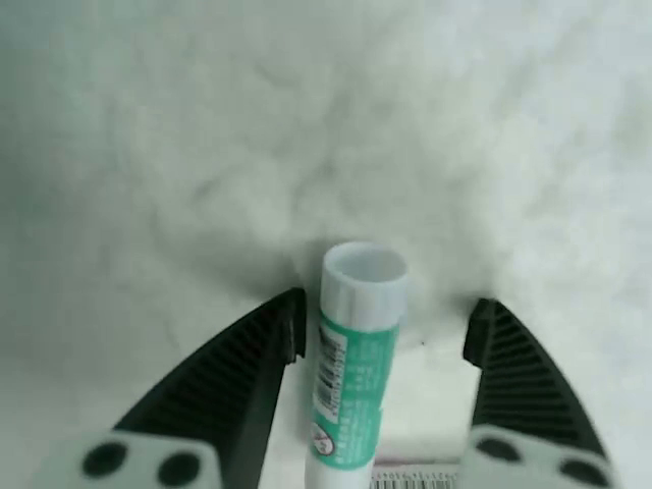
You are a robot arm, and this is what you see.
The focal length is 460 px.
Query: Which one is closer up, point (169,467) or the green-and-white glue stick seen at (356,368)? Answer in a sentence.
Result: Weighing point (169,467) against the green-and-white glue stick seen at (356,368) for camera distance, the nearer is point (169,467).
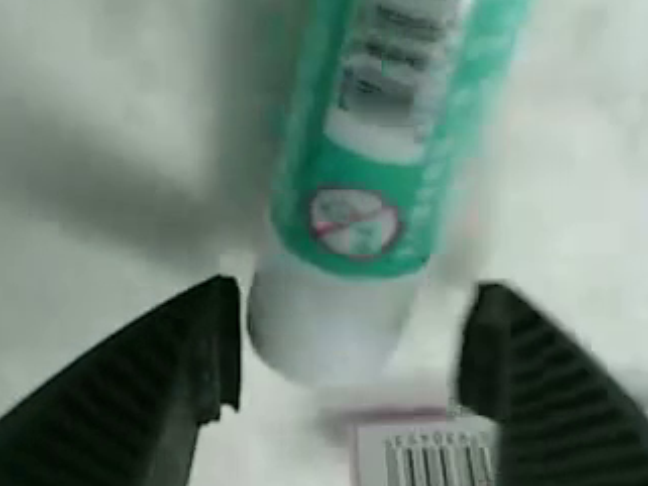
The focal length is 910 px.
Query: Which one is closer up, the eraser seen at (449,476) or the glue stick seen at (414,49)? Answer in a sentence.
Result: Weighing the eraser seen at (449,476) against the glue stick seen at (414,49) for camera distance, the nearer is the glue stick.
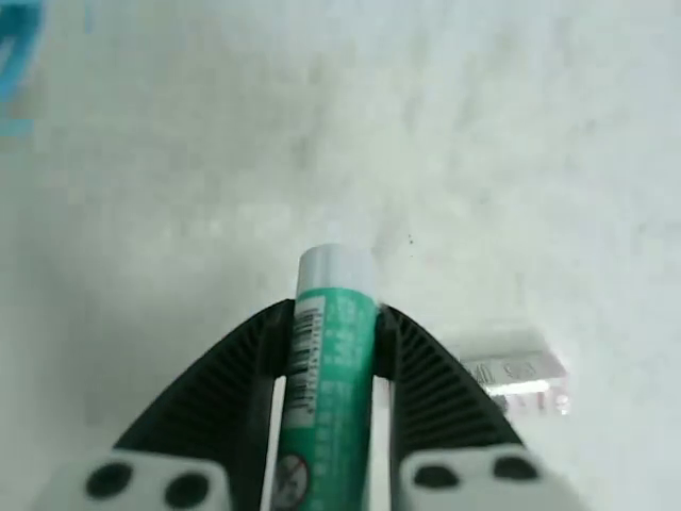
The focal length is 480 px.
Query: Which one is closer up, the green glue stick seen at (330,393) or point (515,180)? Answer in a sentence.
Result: Weighing the green glue stick seen at (330,393) against point (515,180) for camera distance, the nearer is the green glue stick seen at (330,393).
